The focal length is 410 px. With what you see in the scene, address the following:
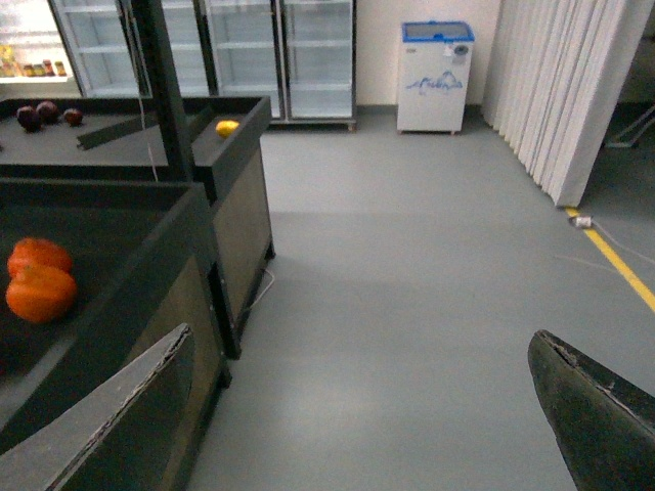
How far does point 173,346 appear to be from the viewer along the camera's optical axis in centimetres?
8.7

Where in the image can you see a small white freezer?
(435, 77)

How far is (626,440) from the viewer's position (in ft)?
0.234

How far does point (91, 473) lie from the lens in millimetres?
64

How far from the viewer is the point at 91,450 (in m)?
0.063

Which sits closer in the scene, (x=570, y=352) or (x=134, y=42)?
(x=570, y=352)

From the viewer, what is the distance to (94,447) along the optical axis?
0.210 ft

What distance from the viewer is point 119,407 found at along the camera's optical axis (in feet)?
0.230

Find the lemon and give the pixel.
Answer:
(227, 127)

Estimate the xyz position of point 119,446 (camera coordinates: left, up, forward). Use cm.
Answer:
(3.6, -3.4, 7.0)

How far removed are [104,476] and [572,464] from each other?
3.56 inches

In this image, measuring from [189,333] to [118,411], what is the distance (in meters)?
0.029

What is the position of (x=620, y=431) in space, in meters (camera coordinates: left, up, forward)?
(-0.053, -0.032, 0.072)

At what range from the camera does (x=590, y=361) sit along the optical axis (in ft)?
0.276

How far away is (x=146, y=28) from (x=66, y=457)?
0.954 meters

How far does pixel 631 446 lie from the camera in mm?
70

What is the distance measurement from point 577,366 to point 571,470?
23mm
